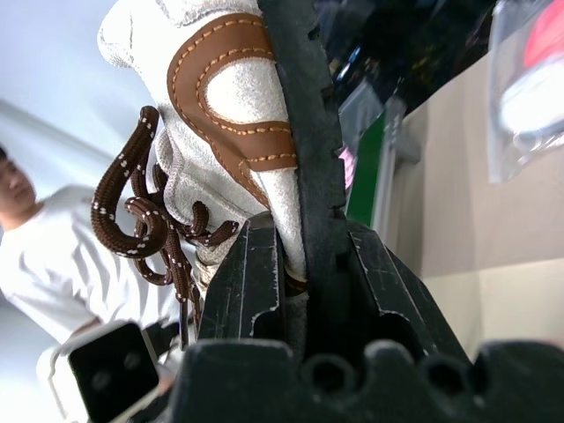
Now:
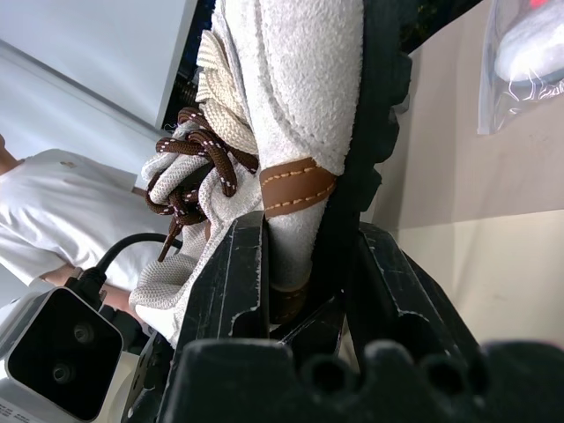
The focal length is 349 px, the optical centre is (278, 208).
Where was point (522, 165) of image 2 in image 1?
[536, 212]
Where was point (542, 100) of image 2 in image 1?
[549, 149]
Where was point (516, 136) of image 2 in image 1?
[527, 184]
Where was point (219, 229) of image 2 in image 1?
hidden
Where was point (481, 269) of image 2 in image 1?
[506, 319]
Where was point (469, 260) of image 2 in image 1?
[492, 310]
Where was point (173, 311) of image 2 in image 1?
hidden
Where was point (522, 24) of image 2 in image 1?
[519, 82]
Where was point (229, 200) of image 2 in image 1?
hidden
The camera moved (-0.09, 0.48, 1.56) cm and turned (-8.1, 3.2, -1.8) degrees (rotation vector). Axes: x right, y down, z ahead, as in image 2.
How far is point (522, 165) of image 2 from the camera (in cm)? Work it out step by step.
Match in image 1: (536, 212)
Lens distortion: small
Without the rotation = (536, 212) rotated by (8.1, -3.2, 1.8) degrees = (509, 171)
Disparity in x = 509 - 522 = -13 px
Pixels from centre = 509 - 278 = 231 px
Depth = (focal length * move right - pixels from centre * move ahead) / disparity = (349 * (-0.09) - 231 * 1.56) / (-13) = (-31.41 - 360.36) / (-13) = -391.77 / (-13) = 30.1 cm
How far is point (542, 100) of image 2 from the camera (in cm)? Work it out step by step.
Match in image 1: (549, 149)
Lens distortion: small
Without the rotation = (549, 149) rotated by (8.1, -3.2, 1.8) degrees = (529, 109)
Disparity in x = 529 - 542 = -13 px
Pixels from centre = 529 - 278 = 251 px
Depth = (focal length * move right - pixels from centre * move ahead) / disparity = (349 * (-0.09) - 251 * 1.56) / (-13) = (-31.41 - 391.56) / (-13) = -422.97 / (-13) = 32.5 cm
